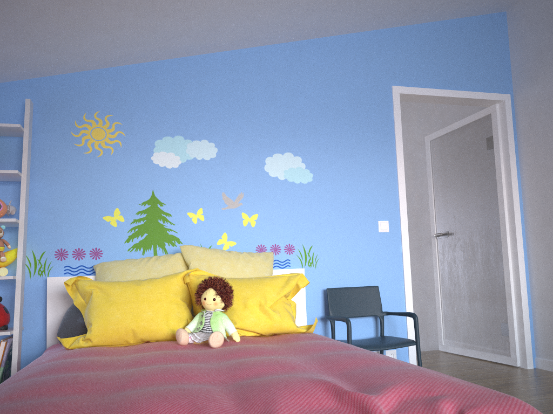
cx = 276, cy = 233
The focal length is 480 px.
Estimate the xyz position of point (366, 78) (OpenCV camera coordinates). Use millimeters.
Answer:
(657, -1123, 3475)

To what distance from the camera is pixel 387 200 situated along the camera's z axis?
11.2ft

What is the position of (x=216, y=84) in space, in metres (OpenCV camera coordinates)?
(-0.40, -0.99, 3.18)

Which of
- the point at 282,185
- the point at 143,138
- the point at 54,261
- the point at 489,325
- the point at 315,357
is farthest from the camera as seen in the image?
the point at 489,325

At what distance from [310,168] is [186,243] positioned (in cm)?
99

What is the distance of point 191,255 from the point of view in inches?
108

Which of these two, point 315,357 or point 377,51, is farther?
point 377,51

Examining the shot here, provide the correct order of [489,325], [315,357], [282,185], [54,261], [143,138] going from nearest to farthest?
[315,357], [54,261], [143,138], [282,185], [489,325]

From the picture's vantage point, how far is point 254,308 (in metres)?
2.36

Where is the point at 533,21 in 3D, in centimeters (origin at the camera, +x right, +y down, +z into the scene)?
(193, -160, 360)

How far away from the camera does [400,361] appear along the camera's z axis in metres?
1.72

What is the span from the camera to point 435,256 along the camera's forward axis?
4.55 meters

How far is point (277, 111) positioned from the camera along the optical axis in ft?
10.7

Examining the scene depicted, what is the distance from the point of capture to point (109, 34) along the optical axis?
2.62m

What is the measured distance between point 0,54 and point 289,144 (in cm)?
175

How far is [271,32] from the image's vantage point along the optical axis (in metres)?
3.12

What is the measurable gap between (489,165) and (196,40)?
2510mm

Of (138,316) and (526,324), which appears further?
(526,324)

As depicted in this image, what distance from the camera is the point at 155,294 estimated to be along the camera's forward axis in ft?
7.59

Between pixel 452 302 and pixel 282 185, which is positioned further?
pixel 452 302

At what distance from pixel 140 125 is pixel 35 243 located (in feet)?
3.12

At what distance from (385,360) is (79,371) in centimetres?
106

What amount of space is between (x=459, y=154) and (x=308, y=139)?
5.52 ft
